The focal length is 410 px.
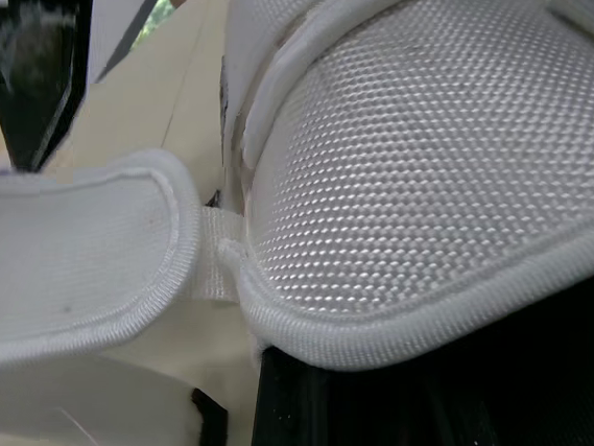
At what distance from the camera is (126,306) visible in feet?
0.23

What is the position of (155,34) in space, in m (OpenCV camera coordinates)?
(-0.177, -0.235, 0.514)

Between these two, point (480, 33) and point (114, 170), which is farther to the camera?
point (114, 170)

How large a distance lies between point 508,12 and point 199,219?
0.06 m

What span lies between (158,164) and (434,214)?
0.06 m

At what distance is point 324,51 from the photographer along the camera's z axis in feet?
0.23

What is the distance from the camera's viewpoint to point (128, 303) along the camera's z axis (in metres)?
0.07

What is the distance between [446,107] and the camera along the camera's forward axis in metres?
0.06

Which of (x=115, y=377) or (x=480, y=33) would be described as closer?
(x=480, y=33)

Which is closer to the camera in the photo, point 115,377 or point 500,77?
point 500,77

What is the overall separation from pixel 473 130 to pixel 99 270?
0.07 meters

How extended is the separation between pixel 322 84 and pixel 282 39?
12 mm

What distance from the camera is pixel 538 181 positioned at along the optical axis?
0.05 meters

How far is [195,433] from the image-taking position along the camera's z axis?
0.13 meters

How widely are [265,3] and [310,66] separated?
0.049 ft

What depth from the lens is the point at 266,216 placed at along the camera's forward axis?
2.77 inches

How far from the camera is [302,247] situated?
0.06m

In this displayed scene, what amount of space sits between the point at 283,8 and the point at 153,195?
0.139 ft

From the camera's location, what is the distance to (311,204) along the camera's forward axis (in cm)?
6.3

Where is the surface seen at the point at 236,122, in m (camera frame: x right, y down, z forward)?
(-0.012, -0.021, 0.085)

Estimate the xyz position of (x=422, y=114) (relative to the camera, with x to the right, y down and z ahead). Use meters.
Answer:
(0.018, -0.016, 0.060)
